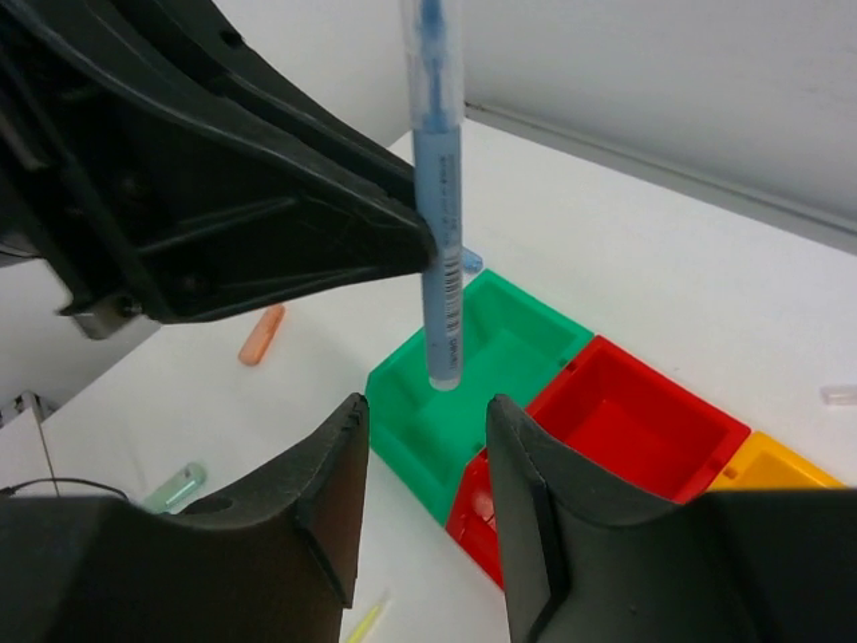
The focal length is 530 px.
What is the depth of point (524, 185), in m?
0.639
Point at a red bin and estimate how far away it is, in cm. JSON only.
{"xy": [630, 415], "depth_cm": 42.6}
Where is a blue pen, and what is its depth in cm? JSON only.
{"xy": [438, 201], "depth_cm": 12.1}
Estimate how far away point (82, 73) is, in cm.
12.3
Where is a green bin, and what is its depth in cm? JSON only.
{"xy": [497, 348], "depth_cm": 50.4}
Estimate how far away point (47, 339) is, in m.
0.704
